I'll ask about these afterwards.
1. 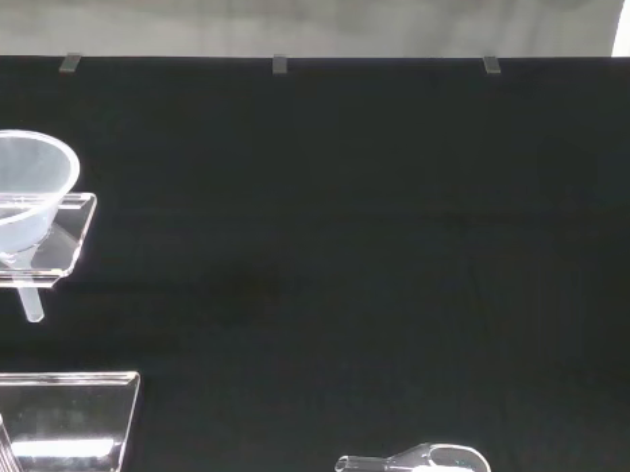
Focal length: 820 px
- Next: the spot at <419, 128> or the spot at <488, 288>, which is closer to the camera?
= spot at <488, 288>
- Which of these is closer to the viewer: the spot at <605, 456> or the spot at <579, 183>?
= spot at <605, 456>
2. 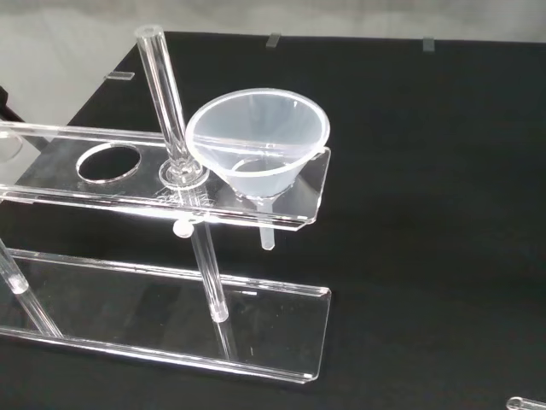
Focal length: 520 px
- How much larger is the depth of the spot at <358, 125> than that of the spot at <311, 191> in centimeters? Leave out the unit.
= 37.1
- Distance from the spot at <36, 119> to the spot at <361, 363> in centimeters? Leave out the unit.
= 141.9
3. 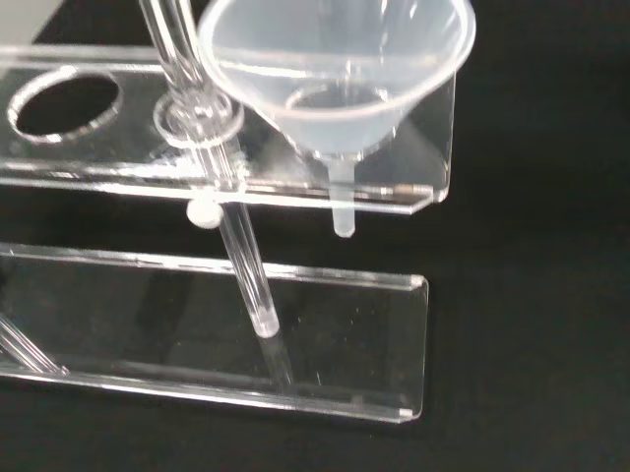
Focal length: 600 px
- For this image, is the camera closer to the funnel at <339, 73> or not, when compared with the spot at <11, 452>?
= Yep.
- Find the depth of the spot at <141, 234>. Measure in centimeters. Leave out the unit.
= 44.3
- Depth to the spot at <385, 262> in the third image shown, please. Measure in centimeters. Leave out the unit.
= 41.0
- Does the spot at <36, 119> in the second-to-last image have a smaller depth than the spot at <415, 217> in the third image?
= Nope.
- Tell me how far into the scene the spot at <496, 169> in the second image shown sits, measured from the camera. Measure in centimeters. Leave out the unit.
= 62.3
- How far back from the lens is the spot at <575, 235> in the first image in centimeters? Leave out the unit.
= 78.5
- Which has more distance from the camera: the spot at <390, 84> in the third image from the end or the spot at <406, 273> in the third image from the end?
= spot at <390, 84> in the third image from the end
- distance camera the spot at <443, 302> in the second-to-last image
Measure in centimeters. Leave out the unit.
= 49.0
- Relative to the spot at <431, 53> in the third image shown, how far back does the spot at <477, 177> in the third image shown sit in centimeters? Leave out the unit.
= 25.2
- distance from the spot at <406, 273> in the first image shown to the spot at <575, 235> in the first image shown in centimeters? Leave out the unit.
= 17.6
